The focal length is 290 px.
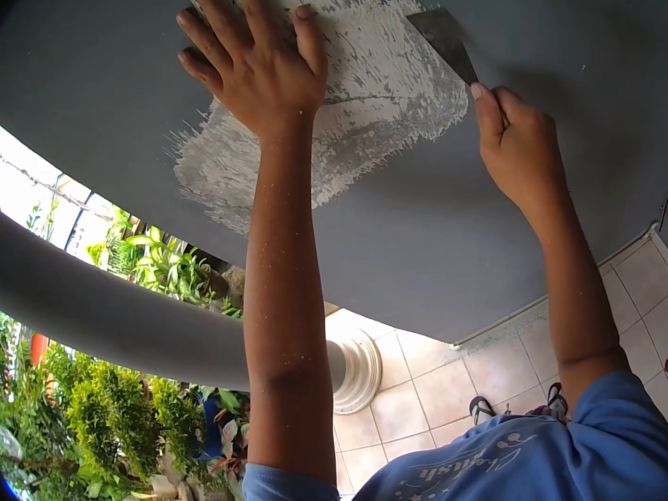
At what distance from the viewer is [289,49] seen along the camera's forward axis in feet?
0.659

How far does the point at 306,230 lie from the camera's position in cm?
26.1

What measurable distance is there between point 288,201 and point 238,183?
12.7 centimetres

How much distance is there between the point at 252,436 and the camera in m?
0.223

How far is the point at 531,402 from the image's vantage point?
0.851 metres

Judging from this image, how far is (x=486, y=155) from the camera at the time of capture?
20.8cm

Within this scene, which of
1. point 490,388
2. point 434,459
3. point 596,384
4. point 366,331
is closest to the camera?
point 596,384

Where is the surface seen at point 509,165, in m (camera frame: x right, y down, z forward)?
(0.139, -0.070, 0.194)

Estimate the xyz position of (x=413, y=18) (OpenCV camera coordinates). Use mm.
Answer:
(56, -192, 175)

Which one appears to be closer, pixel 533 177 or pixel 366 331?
pixel 533 177

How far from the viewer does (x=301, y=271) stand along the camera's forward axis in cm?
25.2

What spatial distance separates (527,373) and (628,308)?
1.933ft

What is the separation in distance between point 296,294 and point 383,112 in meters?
0.209

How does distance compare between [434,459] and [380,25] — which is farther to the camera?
[434,459]

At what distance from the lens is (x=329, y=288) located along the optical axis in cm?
60.7

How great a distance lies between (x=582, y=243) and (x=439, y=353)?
4.280ft

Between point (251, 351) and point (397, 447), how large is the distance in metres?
1.393

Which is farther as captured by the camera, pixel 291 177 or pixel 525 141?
pixel 291 177

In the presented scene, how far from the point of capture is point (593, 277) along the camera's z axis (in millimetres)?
201

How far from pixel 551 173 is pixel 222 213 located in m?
0.377

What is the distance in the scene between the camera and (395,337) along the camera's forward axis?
1556mm

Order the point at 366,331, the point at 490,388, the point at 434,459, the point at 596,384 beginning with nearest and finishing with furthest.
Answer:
1. the point at 596,384
2. the point at 434,459
3. the point at 490,388
4. the point at 366,331

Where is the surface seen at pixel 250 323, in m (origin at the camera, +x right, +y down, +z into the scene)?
(-0.078, 0.066, 0.251)
